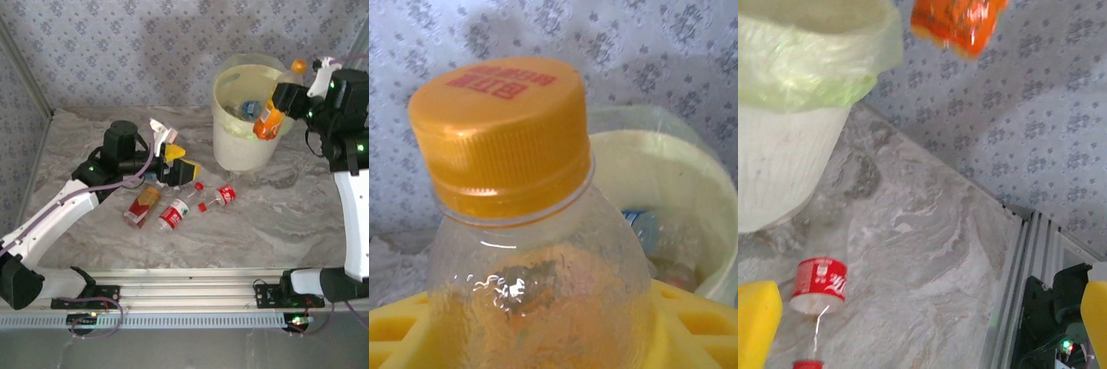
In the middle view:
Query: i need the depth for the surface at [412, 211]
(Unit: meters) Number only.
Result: 0.801
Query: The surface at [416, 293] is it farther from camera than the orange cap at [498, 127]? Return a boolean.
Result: true
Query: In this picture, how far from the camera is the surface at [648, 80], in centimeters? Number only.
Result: 46.9
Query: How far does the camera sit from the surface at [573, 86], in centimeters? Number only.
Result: 6.4
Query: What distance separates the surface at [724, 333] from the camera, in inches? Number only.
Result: 2.7
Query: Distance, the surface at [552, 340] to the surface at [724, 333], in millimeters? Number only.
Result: 38
